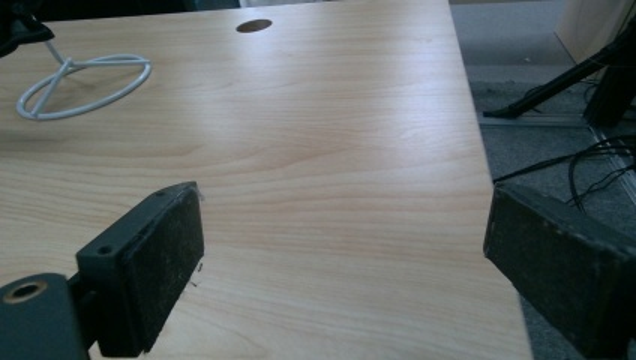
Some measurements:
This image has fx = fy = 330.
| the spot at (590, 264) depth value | 61mm |
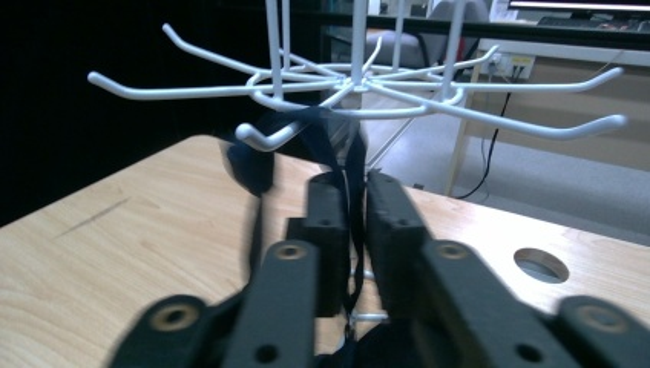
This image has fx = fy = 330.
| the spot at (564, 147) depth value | 1244mm |
